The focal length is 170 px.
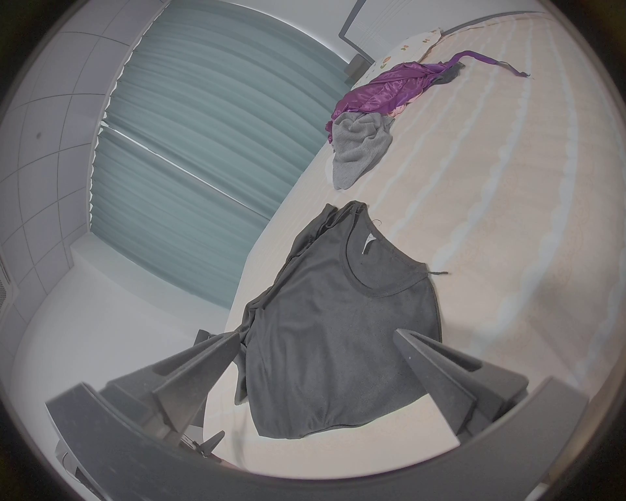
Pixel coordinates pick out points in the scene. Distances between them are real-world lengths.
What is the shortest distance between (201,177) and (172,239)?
88.2 cm

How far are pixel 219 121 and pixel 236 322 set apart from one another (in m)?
1.620

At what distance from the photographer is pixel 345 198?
0.367m

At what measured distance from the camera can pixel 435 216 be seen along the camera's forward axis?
0.527 ft

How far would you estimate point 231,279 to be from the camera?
82.23 inches

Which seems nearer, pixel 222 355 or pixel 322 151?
pixel 222 355

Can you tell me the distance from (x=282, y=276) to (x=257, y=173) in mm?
1396

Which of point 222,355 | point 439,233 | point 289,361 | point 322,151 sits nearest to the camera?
point 222,355

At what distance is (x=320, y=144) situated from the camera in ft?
4.609

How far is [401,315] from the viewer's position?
0.478 ft

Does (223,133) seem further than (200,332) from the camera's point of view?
No

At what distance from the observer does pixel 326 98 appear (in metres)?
1.180

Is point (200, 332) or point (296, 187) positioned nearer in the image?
point (296, 187)

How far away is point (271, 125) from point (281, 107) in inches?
7.46

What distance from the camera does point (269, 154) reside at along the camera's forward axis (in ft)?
4.571

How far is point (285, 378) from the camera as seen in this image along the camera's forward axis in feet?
0.761

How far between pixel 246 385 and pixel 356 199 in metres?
0.478

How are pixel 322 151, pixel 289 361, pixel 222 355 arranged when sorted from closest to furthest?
pixel 222 355 < pixel 289 361 < pixel 322 151

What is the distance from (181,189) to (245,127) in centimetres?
90.6

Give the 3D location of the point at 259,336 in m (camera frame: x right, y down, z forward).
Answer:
(-0.134, 0.215, 0.390)

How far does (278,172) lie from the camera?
58.83 inches

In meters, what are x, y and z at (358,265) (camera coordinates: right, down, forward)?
(0.065, 0.021, 0.232)

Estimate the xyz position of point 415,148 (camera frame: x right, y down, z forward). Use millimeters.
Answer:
(177, -175, 236)
